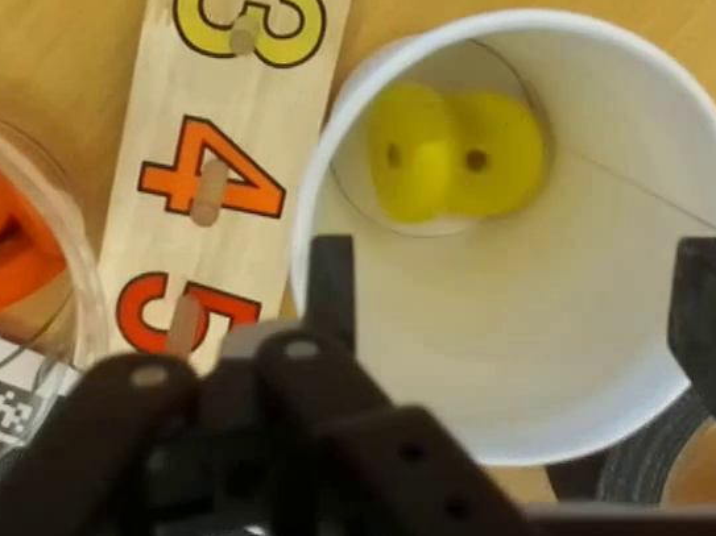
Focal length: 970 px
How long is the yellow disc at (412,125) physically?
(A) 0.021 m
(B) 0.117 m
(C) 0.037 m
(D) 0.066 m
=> C
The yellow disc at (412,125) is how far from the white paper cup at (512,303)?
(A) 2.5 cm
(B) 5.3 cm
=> B
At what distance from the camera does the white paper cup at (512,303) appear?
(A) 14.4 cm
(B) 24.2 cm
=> B
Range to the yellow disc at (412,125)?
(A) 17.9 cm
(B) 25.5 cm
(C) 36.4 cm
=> B
